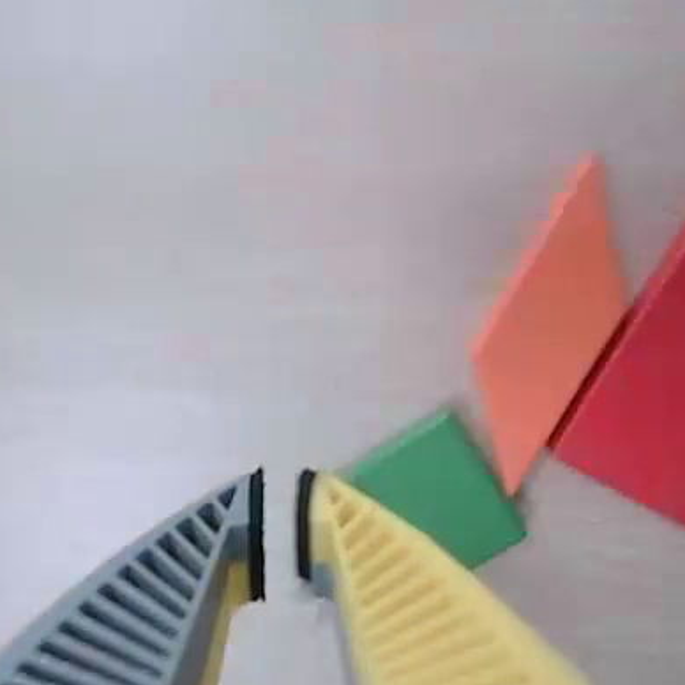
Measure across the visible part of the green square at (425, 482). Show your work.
Physical span ~ 3.5 cm
Edge pixels: (395, 437), (481, 564)
Span in the image = sqrt((481 - 395)**2 + (564 - 437)**2) = 153 px
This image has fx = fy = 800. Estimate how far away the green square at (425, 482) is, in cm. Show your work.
Depth = focal length * physical span / span in the image = 800 * 3.5 / 153 = 18.3 cm
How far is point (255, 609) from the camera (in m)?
0.201
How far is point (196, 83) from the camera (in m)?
0.172
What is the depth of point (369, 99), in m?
0.169
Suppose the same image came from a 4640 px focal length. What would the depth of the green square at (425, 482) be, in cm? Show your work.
Depth = focal length * physical span / span in the image = 4640 * 3.5 / 153 = 106.1 cm
